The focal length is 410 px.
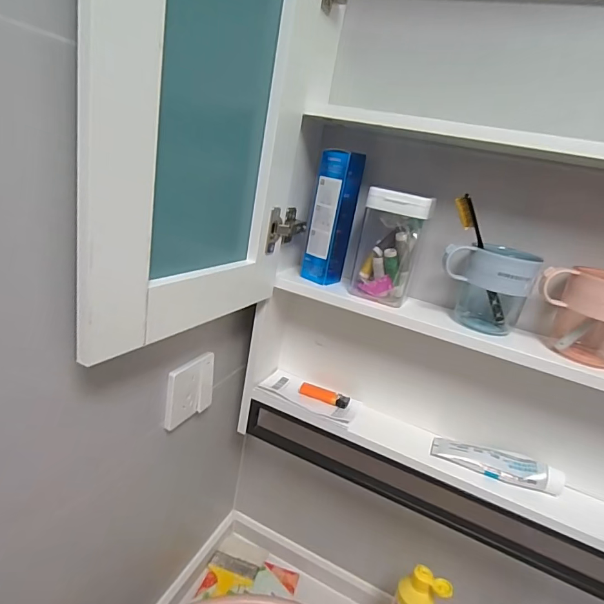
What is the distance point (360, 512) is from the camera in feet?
2.813

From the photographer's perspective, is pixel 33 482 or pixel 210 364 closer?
pixel 33 482

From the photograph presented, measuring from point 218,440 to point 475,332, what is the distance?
1.519ft

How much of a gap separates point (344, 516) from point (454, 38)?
34.82 inches

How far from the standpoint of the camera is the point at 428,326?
0.551 metres

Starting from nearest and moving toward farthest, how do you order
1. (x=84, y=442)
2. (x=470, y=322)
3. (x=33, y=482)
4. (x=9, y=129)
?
1. (x=9, y=129)
2. (x=33, y=482)
3. (x=84, y=442)
4. (x=470, y=322)

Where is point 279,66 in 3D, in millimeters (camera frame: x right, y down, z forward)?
(-25, -264, 457)

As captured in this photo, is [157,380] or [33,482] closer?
[33,482]

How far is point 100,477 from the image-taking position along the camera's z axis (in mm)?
474

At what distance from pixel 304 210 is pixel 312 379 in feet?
0.947

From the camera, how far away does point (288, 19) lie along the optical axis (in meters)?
0.443

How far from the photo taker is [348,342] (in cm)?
66.3

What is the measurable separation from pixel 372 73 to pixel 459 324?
0.382 metres

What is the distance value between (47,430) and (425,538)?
0.712 meters

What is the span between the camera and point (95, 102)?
279 mm

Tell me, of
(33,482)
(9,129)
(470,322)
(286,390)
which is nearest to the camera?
(9,129)

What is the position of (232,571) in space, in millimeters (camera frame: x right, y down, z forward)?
(-131, 510, 774)

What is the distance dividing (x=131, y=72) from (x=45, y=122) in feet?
0.251

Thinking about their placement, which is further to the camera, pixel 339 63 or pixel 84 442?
pixel 339 63

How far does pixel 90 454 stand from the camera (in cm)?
44.2

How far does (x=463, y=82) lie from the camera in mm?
584

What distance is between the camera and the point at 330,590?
0.766 meters

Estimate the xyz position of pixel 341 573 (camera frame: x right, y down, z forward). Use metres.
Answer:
(0.076, 0.531, 0.798)
